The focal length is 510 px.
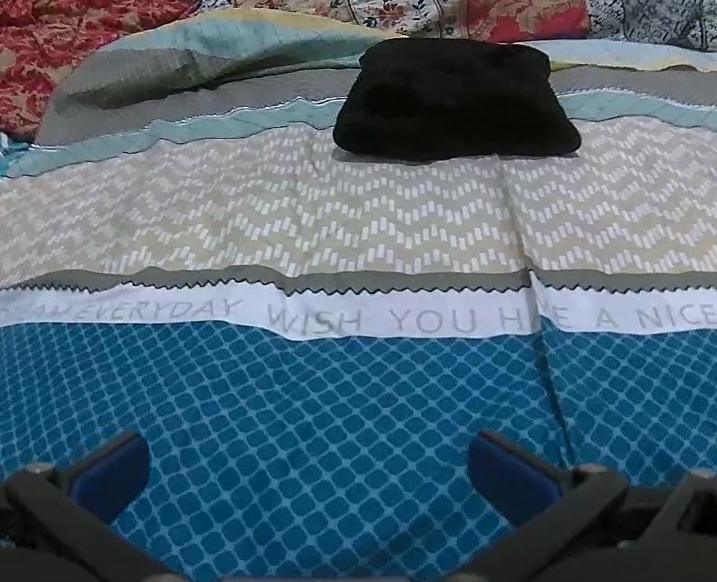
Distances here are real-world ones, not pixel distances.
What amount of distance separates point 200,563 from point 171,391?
10.4cm

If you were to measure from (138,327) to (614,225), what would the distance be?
1.181ft

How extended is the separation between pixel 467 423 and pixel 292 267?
17.3 cm

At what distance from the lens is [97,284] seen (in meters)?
0.368

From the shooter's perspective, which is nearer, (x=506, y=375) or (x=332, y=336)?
(x=506, y=375)

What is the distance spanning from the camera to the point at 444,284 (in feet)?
1.088

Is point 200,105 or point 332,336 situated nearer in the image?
point 332,336

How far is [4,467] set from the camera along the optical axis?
23.5cm

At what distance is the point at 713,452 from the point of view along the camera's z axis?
20.0cm

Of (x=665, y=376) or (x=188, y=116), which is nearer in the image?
(x=665, y=376)

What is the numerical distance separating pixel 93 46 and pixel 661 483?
1.010m

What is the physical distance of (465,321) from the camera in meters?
0.306

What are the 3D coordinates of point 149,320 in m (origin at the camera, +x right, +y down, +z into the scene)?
(-0.141, 0.019, 0.324)

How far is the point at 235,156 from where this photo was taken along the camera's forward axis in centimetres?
51.7

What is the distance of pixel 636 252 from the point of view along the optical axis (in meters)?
0.335

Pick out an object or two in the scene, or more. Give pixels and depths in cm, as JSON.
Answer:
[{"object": "bed", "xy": [302, 394], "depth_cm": 27.1}, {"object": "black pants", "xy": [455, 100], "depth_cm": 43.4}, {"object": "bedspread", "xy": [233, 217], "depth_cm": 40.7}]

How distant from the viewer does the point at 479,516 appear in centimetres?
20.6

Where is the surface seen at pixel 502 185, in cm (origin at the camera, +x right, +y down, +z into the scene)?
(12.4, -9.1, 42.1)
